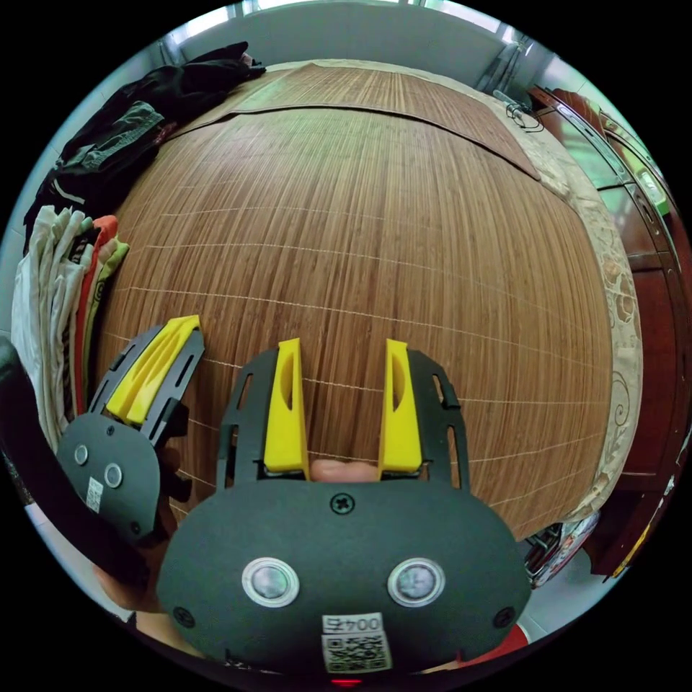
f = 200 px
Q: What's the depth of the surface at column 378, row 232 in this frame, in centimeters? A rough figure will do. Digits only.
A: 22
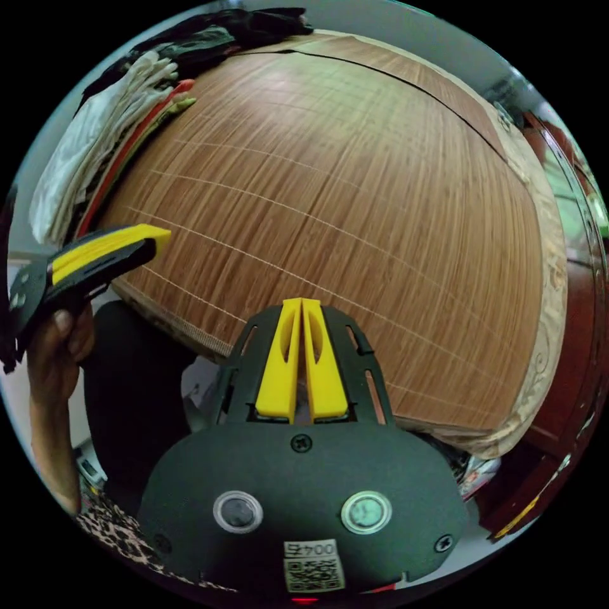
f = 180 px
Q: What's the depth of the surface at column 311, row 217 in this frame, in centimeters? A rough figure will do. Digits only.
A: 21
